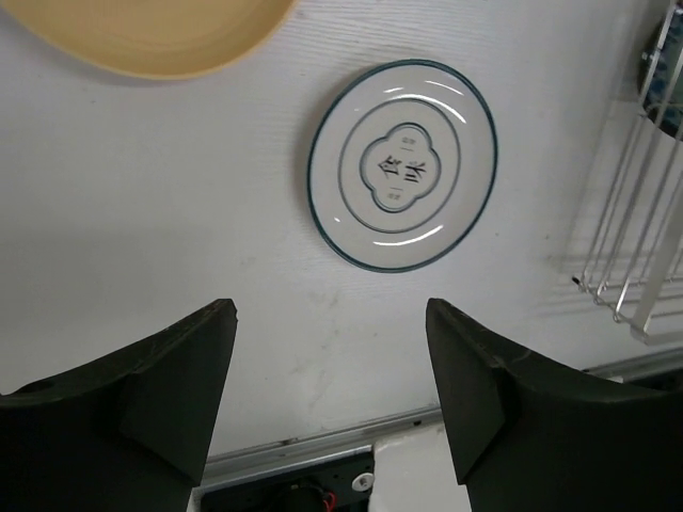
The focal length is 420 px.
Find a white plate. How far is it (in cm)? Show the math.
Location: (403, 159)
Opposite edges: (402, 61), (402, 271)
Apparent size = 271 − 61 = 210 px
Physical size ≈ 17.8 cm
Depth = focal length × physical size ÷ apparent size = 420 × 17.8 ÷ 210 = 35.6 cm
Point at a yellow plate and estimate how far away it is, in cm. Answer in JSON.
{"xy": [162, 40], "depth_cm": 26.3}
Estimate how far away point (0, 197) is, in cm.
27.6
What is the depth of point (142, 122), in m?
0.287
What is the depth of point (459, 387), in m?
0.107
